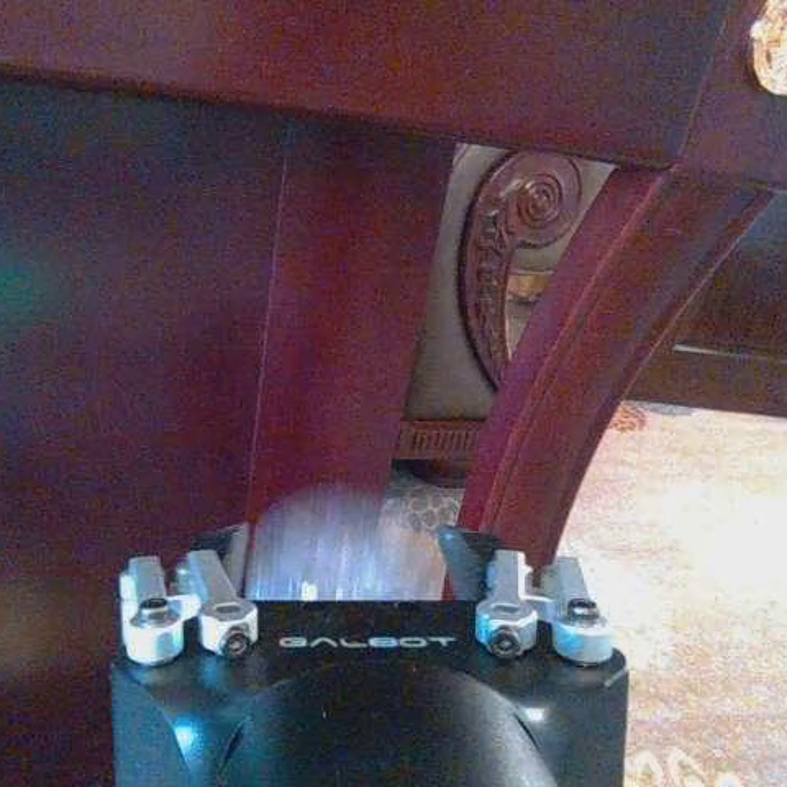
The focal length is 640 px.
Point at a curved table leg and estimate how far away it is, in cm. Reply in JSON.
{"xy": [658, 230], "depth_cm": 30.3}
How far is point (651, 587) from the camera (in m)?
1.06
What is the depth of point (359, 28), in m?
0.23
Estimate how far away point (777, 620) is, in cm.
102.5
